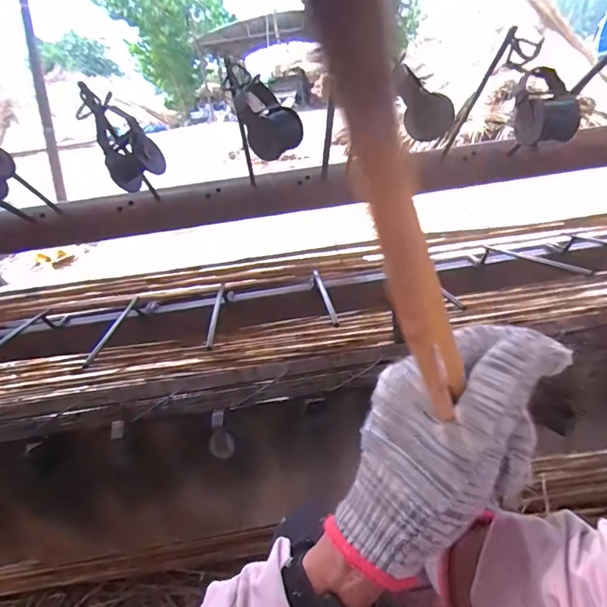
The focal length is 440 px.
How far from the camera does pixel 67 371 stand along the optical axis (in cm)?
100.2

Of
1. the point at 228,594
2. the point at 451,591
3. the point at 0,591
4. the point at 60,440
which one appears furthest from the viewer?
the point at 0,591

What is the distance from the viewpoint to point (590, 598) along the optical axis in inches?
7.67

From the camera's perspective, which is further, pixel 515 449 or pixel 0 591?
pixel 0 591

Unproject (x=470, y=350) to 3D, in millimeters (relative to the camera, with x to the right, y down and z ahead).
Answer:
(82, 23, 214)

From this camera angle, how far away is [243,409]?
2.460ft

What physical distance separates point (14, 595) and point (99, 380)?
727mm

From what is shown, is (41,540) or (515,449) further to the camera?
(41,540)

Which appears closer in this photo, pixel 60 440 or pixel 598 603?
pixel 598 603

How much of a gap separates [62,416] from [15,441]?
126mm

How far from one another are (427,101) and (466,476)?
391 mm

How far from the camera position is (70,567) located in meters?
1.231

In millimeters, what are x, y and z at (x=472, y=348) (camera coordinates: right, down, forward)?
(83, 22, 214)

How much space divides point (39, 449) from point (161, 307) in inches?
12.89

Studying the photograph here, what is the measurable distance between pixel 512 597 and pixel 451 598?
51mm

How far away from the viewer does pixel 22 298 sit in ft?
2.720

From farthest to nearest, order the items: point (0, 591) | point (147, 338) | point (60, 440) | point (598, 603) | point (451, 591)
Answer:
point (0, 591) → point (147, 338) → point (60, 440) → point (451, 591) → point (598, 603)

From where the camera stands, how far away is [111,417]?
2.431 ft

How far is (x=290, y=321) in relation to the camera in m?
0.976

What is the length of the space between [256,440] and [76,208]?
481mm

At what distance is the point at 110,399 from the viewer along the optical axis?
2.472 ft

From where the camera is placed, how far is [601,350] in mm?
788

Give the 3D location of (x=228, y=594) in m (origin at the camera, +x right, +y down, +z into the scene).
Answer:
(-0.039, 0.150, 0.225)
